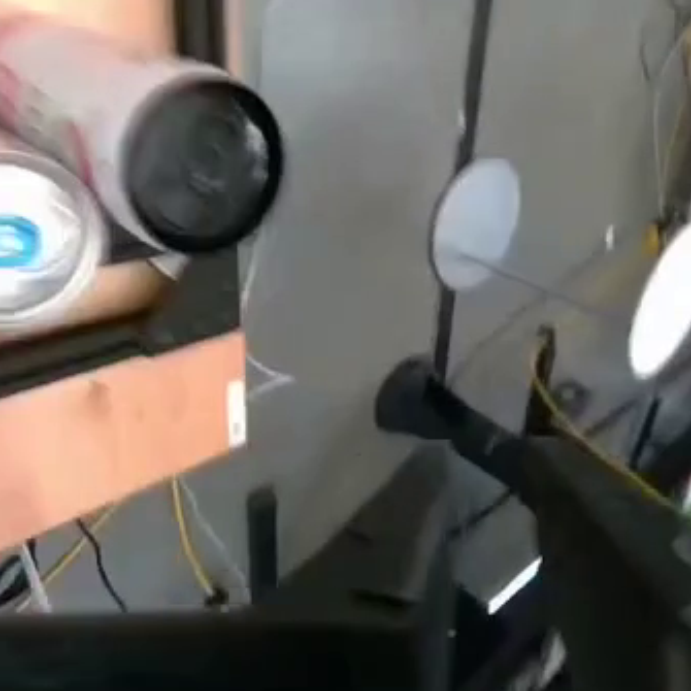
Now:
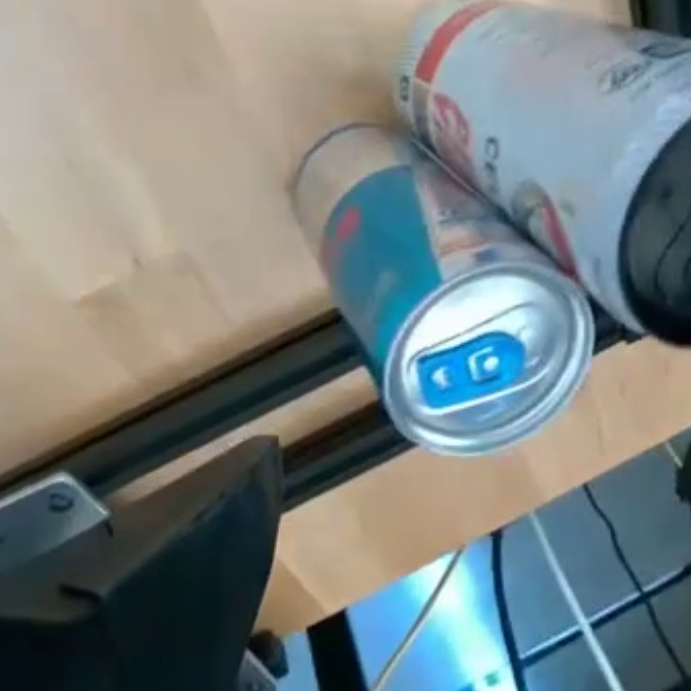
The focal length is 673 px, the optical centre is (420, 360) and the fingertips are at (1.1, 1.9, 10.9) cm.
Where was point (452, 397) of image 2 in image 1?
out of view
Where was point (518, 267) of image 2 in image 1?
[44, 165]
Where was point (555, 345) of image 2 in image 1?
[70, 246]
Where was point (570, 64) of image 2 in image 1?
[107, 50]
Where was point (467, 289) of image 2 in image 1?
out of view
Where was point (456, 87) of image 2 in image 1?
[10, 58]
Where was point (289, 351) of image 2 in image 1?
out of view
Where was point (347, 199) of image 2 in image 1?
out of view
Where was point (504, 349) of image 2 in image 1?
[21, 232]
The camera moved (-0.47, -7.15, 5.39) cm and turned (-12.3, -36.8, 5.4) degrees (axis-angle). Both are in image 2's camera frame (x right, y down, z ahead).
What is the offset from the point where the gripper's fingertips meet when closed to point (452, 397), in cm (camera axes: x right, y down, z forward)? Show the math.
Match in image 1: out of view, so can't triangulate
Estimated depth ≈ 15.4 cm
Right of the camera = (x - centre x) * depth / focal length = (452 - 420) * 15.4 / 673 = 0.7 cm
Down from the camera = (y - centre y) * depth / focal length = (397 - 360) * 15.4 / 673 = 0.8 cm
From the fingertips = (right, down, depth) - fingertips = (0.7, 0.8, 15.4) - (1.1, 1.9, 10.9) = (-0.4, -1.1, 4.5) cm
Would closing now pinch that exact spot? no
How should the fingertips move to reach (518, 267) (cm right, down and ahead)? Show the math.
Match in image 1: (44, 165)
Lens distortion: small
Without the rotation = (44, 165) rotated by (12.3, 36.8, -5.4) degrees = (479, 46)
Parallax in y = 46 - 267 = -221 px
Pixels from centre = 46 - 360 = -314 px
Depth = (focal length * move down - pixels from centre * move ahead) / parallax = (673 * (-7.15) - (-314) * 5.39) / (-221) = (-4811.95 - (-1692.46)) / (-221) = -3119.49 / (-221) = 14.1 cm
Right of the camera = (x - centre x) * depth / focal length = (518 - 420) * 14.1 / 673 = 2.1 cm
Down from the camera = (y - centre y) * depth / focal length = (267 - 360) * 14.1 / 673 = -1.9 cm
From the fingertips = (right, down, depth) - fingertips = (2.1, -1.9, 14.1) - (1.1, 1.9, 10.9) = (1.0, -3.8, 3.2) cm
Would closing now pinch that exact spot? no
